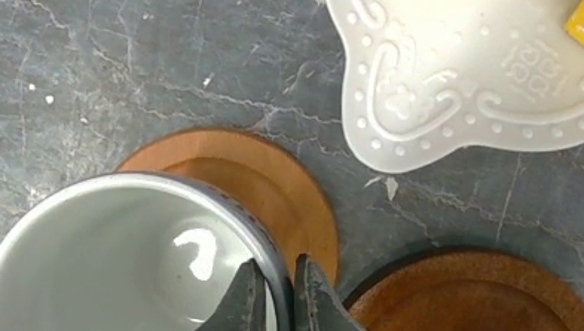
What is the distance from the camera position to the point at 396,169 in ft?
0.674

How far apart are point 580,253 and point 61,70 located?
198 mm

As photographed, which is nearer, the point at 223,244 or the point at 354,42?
the point at 223,244

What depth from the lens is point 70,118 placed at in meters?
0.227

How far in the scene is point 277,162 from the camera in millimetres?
225

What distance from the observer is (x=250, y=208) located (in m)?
0.224

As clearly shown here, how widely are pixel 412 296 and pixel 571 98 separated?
0.086m

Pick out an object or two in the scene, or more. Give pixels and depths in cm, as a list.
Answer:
- white mug [94,290]: 16.4 cm
- orange saucer [265,174]: 22.5 cm

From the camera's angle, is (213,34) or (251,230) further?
(213,34)

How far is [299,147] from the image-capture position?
230 millimetres

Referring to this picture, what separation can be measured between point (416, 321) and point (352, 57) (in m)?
0.094

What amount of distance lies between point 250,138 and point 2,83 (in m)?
0.089

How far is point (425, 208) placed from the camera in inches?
9.14

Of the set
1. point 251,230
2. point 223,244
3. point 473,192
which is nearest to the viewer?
point 251,230

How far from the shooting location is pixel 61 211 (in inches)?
5.44

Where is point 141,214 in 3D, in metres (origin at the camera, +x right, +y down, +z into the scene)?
(-0.039, 0.013, 0.165)

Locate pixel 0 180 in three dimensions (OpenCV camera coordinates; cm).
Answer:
(-10.4, 0.5, 22.7)

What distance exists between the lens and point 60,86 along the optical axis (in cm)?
22.6
